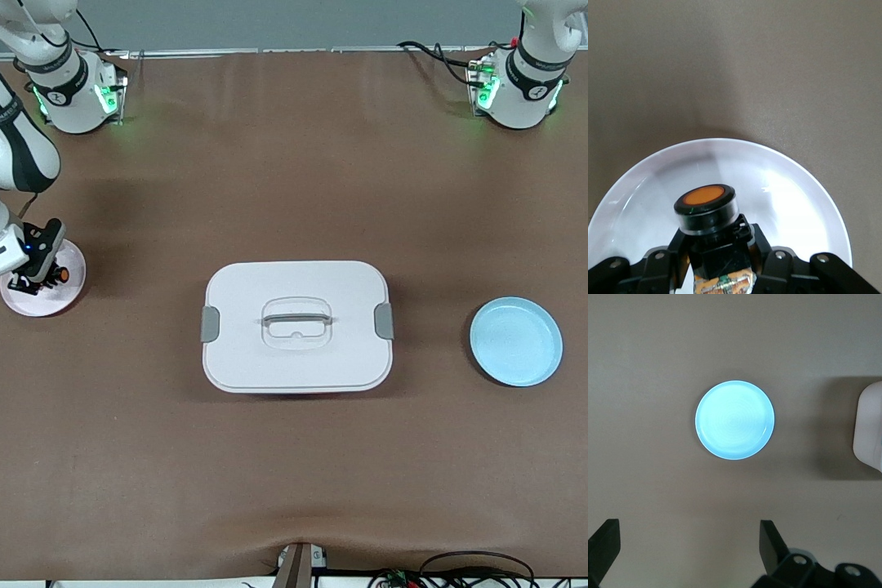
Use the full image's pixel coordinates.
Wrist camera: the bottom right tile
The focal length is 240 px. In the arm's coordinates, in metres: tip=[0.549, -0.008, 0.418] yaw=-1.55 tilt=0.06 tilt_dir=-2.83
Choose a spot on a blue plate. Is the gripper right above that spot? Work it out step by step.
Blue plate: pixel (734, 419)
Going straight down, the gripper lands at: (697, 443)
Gap right in the image ≈ 0.091 m
Gap up in the image ≈ 0.057 m
Image right, in the arm's axes = (cos(yaw), sin(yaw)) = (cos(-1.55), sin(-1.55)) = (0.021, -1.000)
Image up, in the arm's axes = (-sin(yaw), cos(yaw)) = (1.000, 0.021)
Move = gap right * image right + gap up * image up = 0.091 * (0.021, -1.000) + 0.057 * (1.000, 0.021) = (0.059, -0.090) m
Goal = tip + move = (0.549, -0.008) + (0.059, -0.090) = (0.608, -0.098) m
Length of the move = sqrt(0.059^2 + (-0.090)^2) = 0.108 m
Lined up (within 0.02 m)? 0.108 >= 0.02, so no
